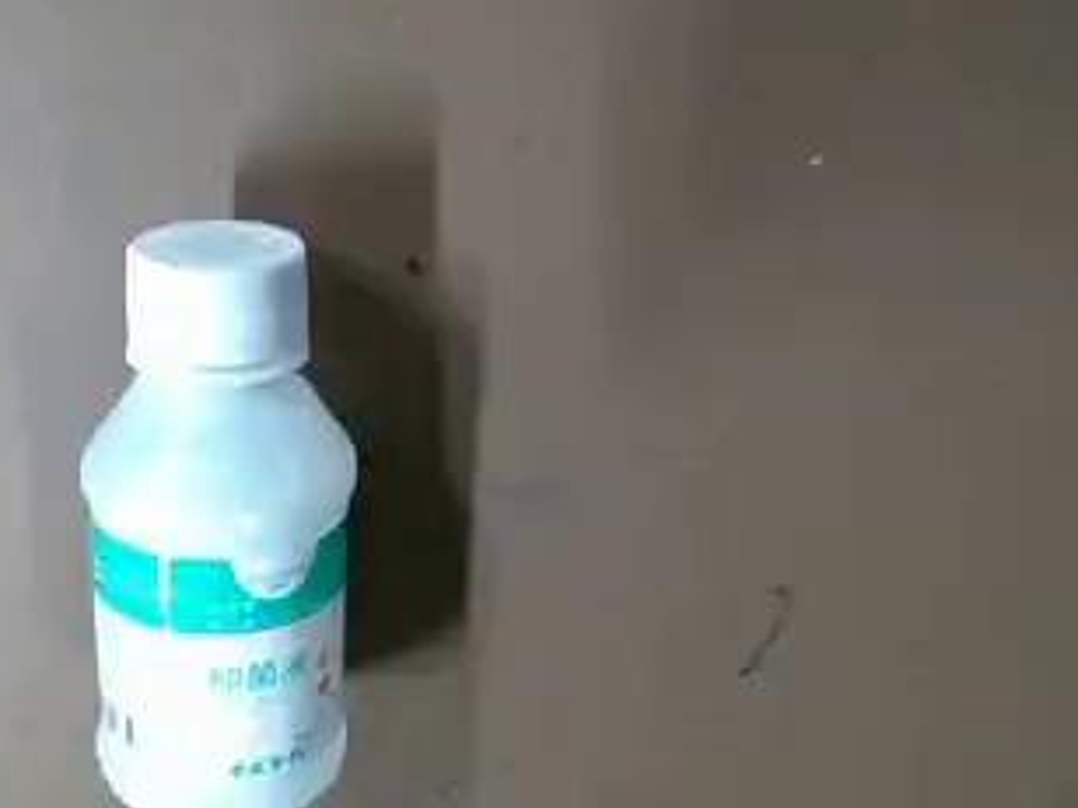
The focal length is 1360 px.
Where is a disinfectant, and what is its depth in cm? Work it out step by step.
Pixel: (215, 550)
Edge pixels: (92, 526), (344, 526)
Span in the image = 344 − 92 = 252 px
Physical span ≈ 4.1 cm
Depth = focal length × physical span ÷ span in the image = 1360 × 4.1 ÷ 252 = 22.1 cm
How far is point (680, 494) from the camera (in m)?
0.249
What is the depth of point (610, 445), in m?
0.247
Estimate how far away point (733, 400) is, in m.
0.241
